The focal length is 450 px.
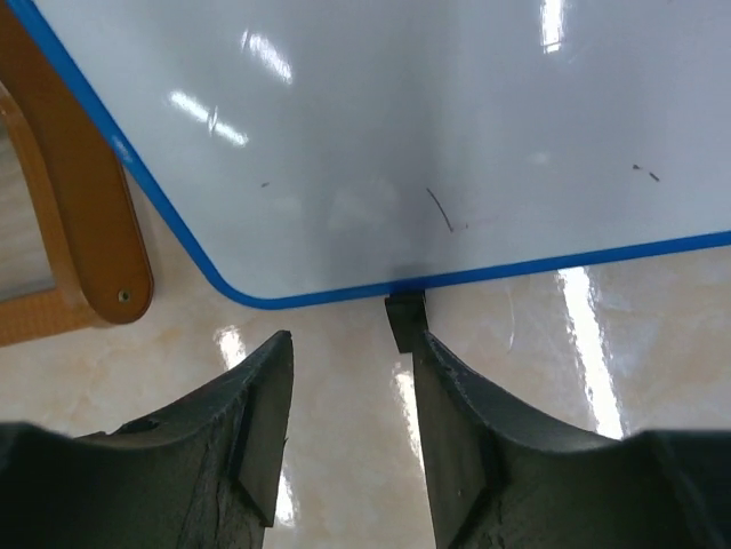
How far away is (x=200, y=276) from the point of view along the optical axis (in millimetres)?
198

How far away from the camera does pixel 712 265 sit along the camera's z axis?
0.159m

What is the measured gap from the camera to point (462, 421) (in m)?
0.079

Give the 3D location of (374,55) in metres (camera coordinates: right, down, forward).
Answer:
(0.002, -0.055, 0.111)

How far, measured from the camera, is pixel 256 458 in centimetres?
8.9

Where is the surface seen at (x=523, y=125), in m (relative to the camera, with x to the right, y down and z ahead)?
(0.043, -0.041, 0.120)

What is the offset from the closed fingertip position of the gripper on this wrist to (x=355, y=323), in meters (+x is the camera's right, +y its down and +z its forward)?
(0.000, -0.001, 0.039)

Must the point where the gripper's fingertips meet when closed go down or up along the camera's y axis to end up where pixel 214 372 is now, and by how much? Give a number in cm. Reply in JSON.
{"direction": "down", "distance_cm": 2.3}

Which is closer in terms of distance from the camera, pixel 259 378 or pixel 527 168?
pixel 259 378

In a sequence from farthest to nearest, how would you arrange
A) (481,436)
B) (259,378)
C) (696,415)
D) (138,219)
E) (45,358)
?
(45,358) → (138,219) → (696,415) → (259,378) → (481,436)

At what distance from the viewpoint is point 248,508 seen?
0.277ft

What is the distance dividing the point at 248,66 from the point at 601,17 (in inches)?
3.37

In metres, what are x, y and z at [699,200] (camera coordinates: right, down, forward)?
(0.098, -0.023, 0.129)

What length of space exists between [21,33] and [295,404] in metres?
0.177

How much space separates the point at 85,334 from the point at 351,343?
0.133 metres

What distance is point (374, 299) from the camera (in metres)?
0.185

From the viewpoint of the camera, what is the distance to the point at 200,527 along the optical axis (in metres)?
0.064

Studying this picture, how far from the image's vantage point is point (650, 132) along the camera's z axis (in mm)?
118

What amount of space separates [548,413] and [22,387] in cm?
25.5

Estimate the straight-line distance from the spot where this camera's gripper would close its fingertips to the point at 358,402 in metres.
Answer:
0.055

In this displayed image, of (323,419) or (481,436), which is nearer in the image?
(481,436)

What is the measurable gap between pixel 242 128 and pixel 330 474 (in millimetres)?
152

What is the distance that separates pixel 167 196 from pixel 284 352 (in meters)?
0.061

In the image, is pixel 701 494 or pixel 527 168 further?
pixel 527 168

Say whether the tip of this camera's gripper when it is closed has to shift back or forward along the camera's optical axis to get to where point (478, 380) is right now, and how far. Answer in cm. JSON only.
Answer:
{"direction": "back", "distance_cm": 4.8}

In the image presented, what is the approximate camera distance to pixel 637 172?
0.125 metres

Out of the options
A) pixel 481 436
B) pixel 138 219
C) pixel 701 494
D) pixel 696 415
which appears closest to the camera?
pixel 701 494
